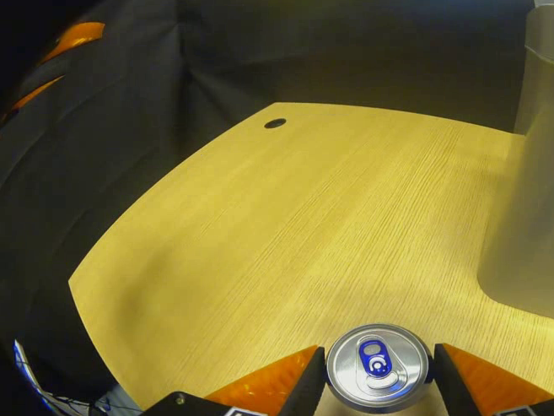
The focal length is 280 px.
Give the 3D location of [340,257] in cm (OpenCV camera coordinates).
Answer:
(7.0, 6.3, 29.1)

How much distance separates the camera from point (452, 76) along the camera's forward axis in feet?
1.221

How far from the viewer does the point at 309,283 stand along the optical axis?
27.8cm

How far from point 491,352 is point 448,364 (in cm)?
12.9

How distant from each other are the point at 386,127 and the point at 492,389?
521 millimetres

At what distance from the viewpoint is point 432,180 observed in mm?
338

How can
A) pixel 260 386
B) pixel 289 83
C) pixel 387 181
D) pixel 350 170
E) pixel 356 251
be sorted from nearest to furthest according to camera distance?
pixel 260 386, pixel 356 251, pixel 387 181, pixel 350 170, pixel 289 83

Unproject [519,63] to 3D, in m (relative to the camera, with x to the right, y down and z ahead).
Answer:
(0.360, -0.309, 0.254)

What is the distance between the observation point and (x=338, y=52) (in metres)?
0.495

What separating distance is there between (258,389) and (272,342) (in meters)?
0.159

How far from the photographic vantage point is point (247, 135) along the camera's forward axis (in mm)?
638

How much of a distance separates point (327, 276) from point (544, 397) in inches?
9.64

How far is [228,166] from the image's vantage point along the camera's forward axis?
0.543 meters

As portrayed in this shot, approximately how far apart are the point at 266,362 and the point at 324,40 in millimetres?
648

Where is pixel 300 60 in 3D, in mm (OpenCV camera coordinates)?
(19, -405, 570)

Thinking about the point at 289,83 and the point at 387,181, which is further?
the point at 289,83

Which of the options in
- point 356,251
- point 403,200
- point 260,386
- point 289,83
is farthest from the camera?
point 289,83

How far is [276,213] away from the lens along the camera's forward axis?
38.6 cm

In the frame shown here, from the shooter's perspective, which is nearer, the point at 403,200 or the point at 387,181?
the point at 403,200

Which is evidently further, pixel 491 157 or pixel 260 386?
pixel 491 157

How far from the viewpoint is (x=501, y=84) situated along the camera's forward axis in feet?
1.019

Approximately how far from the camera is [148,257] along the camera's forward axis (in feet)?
1.371
